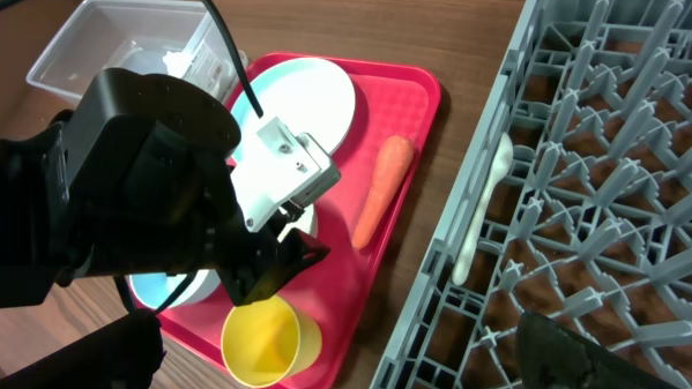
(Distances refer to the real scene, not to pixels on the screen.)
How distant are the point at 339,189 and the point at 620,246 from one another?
0.915 feet

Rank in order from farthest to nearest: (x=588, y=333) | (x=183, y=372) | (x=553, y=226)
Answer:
1. (x=183, y=372)
2. (x=553, y=226)
3. (x=588, y=333)

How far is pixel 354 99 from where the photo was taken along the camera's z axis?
0.47 meters

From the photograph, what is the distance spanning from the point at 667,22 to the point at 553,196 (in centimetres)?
17.7

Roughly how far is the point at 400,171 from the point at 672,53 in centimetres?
29.5

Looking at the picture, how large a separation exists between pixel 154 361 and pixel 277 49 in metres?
0.56

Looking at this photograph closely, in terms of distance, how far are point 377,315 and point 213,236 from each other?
20.1 centimetres

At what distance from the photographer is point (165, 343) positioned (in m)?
0.43

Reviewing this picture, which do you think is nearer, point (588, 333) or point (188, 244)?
point (188, 244)

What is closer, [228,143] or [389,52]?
[228,143]

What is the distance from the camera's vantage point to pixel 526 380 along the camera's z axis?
9.2cm

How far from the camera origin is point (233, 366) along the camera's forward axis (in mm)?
322

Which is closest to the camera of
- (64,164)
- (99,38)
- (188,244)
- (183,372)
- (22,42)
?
(64,164)

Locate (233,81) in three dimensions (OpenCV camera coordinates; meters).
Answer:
(-0.172, -0.174, 0.569)

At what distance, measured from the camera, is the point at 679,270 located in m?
0.28

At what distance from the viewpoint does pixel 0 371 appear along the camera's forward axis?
494mm

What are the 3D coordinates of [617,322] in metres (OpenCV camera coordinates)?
(0.228, 0.108, 0.319)

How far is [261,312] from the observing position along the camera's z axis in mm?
344

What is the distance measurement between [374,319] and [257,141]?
0.22 meters

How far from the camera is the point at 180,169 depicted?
17.9cm

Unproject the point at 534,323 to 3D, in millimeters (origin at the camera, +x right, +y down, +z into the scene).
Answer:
(44, 30, 89)

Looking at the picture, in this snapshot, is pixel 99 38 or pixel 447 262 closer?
pixel 447 262

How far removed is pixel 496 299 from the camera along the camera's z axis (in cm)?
34.3
